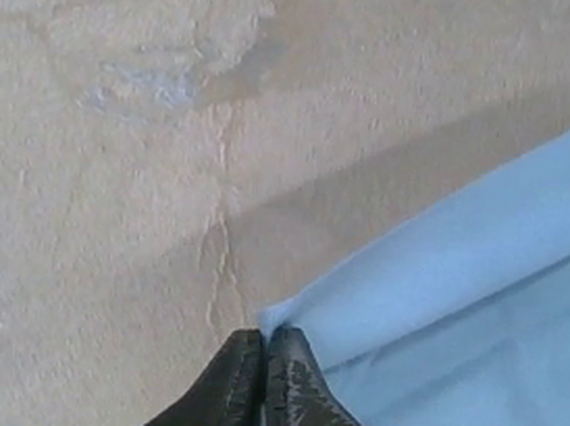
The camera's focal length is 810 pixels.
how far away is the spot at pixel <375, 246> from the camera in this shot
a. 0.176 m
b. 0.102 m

a.

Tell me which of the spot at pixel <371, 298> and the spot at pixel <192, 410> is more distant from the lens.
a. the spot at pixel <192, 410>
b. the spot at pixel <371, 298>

b.

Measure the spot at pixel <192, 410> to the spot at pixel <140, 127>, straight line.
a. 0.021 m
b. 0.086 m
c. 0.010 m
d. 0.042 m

b.

